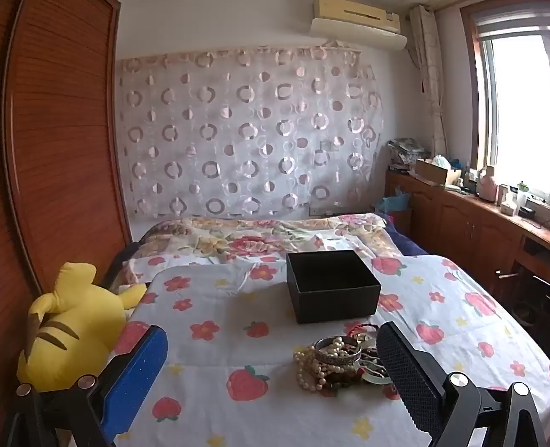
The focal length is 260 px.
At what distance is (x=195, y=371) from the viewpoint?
27.0 cm

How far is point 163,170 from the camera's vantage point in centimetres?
203.4

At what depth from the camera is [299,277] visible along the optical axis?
45.9 cm

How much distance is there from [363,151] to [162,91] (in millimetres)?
1795

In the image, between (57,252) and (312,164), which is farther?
(312,164)

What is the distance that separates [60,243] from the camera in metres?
0.659

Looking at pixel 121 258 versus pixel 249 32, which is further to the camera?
pixel 249 32

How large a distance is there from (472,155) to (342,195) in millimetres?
1241

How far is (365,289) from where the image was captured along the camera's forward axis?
345 millimetres

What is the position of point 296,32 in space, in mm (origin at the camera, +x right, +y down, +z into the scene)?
(184, -1663, 1791)

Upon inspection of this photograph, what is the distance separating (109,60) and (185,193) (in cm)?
135.5

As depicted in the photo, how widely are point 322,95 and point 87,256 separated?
202.4cm

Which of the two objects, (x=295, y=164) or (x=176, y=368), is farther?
(x=295, y=164)

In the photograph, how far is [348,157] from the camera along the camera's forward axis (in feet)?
7.154

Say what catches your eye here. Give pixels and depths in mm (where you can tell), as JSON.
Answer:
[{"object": "wooden wardrobe", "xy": [20, 156]}, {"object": "black box", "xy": [332, 285]}, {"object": "strawberry-print sheet", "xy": [256, 430], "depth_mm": 196}, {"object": "yellow plush toy", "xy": [71, 329], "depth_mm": 428}]

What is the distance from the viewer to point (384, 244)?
1.231 m

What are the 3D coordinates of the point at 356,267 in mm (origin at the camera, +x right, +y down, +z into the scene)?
(143, 75, 434)

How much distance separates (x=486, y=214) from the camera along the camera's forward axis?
1.144m
